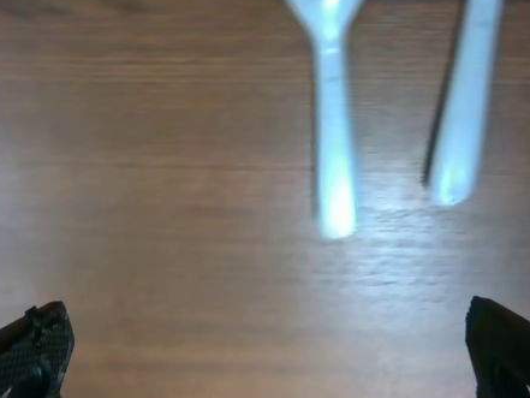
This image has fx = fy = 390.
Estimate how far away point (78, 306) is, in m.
0.26
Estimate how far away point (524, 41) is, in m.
0.16
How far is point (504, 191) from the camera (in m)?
0.20
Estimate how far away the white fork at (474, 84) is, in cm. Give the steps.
Physical span: about 1.8 cm
Endpoints: (450, 80), (489, 87)
Apparent span = sqrt((489 - 450)^2 + (87 - 80)^2) = 40 px
Distance = focal length * physical span / apparent span = 390 * 1.8 / 40 = 17.6 cm
